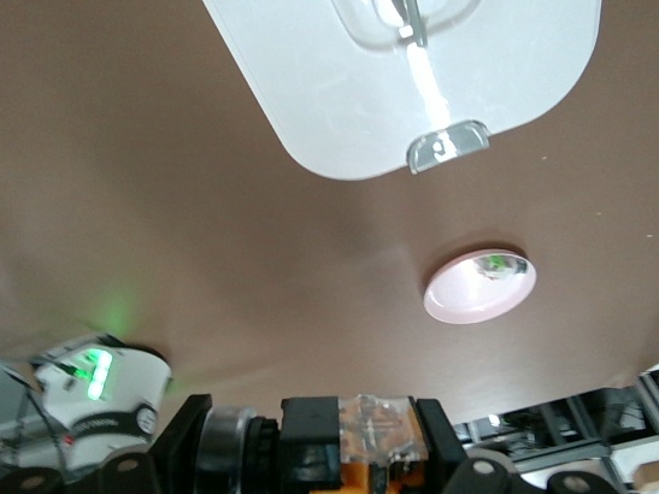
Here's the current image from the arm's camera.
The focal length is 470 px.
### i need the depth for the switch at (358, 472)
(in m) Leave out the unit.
0.119

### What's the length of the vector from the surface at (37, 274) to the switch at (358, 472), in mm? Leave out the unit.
660

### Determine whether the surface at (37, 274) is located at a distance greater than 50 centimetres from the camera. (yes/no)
Yes

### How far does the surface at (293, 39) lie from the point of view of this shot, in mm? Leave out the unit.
297

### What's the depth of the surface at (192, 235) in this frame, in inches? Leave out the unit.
24.4

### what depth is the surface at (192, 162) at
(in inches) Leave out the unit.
21.0

